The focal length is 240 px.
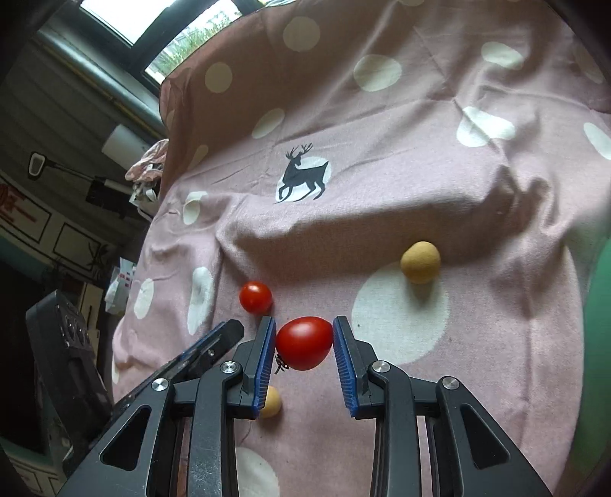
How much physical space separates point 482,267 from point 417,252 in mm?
49

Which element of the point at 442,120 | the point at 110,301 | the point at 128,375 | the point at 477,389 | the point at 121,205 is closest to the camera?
the point at 477,389

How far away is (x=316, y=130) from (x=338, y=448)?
327 millimetres

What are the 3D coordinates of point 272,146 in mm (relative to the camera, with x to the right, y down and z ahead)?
(-46, -162, 301)

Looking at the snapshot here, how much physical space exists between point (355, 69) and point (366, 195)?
226 mm

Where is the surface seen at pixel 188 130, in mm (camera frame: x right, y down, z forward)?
(-260, -296, 422)

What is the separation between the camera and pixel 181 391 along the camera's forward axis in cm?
6.8

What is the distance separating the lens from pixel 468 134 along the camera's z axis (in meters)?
0.146

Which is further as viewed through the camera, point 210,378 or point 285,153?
point 285,153

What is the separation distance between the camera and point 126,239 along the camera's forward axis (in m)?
1.720

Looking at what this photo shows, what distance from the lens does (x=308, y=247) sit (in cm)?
17.9

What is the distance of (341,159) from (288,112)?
0.169 meters

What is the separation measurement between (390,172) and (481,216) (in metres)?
0.088

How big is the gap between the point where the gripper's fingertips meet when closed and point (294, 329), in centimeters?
1.6

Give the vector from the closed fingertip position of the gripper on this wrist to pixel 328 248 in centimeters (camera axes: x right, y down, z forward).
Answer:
(1.7, -4.7, 4.4)

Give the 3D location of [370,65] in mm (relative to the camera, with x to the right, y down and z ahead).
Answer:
(89, -263, 224)

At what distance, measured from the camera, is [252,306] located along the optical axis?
0.609 ft

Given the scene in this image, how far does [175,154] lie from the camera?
17.57 inches

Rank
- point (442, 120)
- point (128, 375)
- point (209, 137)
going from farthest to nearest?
1. point (209, 137)
2. point (128, 375)
3. point (442, 120)

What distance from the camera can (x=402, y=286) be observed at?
150mm

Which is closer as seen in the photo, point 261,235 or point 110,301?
point 261,235

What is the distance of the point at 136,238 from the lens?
163.9cm

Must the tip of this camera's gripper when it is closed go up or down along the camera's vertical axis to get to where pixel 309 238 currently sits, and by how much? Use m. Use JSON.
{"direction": "up", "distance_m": 0.054}

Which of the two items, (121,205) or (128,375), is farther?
(121,205)

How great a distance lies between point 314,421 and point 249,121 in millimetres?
448

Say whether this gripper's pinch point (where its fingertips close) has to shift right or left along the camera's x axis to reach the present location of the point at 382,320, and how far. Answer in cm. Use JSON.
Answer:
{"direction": "right", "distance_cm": 5.1}

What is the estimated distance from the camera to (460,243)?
0.422 ft
